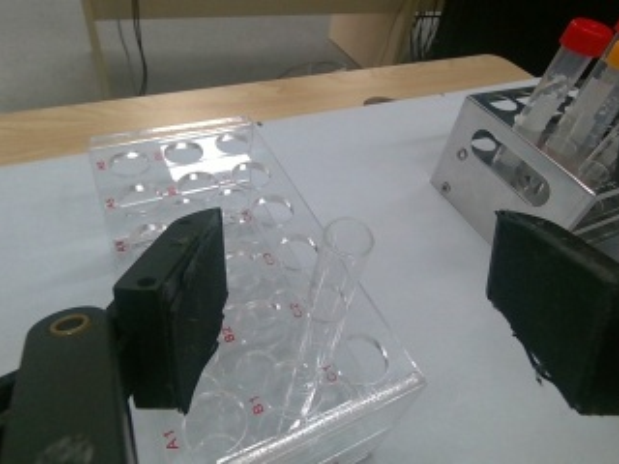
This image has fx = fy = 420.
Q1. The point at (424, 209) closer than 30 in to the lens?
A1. yes

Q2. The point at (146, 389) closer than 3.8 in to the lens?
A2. yes

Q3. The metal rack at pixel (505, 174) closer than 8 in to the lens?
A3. no

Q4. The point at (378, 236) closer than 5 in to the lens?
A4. no

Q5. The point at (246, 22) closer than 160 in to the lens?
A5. yes

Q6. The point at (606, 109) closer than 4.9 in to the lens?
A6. no

